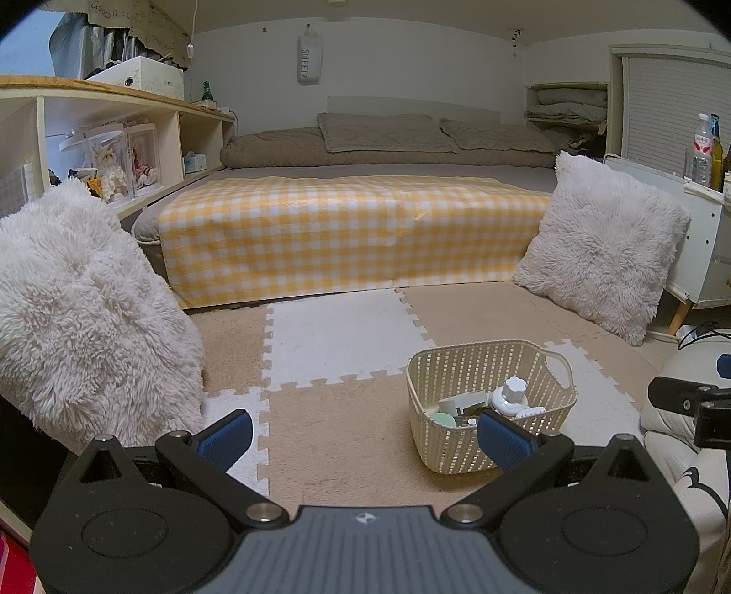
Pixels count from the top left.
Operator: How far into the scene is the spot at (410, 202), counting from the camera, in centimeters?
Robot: 67.3
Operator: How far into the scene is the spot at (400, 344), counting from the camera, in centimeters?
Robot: 60.0
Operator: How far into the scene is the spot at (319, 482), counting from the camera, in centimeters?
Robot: 36.6
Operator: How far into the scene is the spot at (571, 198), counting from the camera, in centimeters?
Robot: 63.6
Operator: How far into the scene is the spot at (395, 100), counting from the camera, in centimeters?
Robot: 176.5
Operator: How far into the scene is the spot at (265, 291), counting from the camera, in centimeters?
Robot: 72.6
